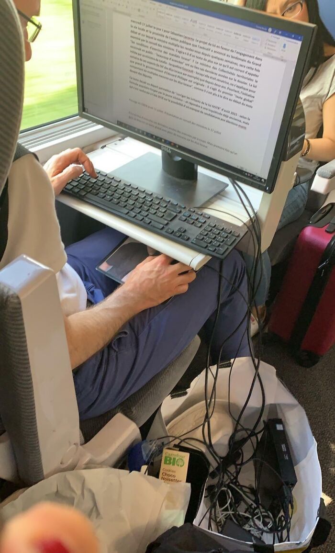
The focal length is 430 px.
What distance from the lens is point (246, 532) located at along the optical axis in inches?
42.1

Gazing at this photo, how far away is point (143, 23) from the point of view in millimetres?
966

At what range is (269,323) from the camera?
5.33 ft

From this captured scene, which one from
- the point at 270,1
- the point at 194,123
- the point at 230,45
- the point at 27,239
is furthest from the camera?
the point at 270,1

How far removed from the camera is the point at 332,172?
129cm

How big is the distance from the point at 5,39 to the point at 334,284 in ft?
4.10

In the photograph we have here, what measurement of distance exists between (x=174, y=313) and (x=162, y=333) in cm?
6

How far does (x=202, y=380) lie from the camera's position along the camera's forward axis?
1.20 metres

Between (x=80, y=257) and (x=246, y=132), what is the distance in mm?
520

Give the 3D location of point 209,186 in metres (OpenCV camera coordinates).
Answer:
(0.11, -0.24, 1.16)

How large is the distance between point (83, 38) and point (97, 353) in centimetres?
79

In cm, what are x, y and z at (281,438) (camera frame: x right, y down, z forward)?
(32, 45, 120)

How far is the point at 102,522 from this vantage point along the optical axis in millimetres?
720

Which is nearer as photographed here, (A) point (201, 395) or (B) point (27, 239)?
(B) point (27, 239)

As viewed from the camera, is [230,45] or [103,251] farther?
[103,251]

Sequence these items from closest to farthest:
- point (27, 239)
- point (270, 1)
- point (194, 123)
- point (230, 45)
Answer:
point (27, 239)
point (230, 45)
point (194, 123)
point (270, 1)

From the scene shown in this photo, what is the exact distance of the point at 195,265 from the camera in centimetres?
95

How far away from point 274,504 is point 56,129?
51.7 inches

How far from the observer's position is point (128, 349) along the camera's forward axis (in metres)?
0.91

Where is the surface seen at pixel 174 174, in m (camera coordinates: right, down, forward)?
(0.02, -0.28, 1.19)

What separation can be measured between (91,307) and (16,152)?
48 centimetres

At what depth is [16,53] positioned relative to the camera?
36 centimetres

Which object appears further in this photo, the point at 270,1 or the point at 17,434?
the point at 270,1
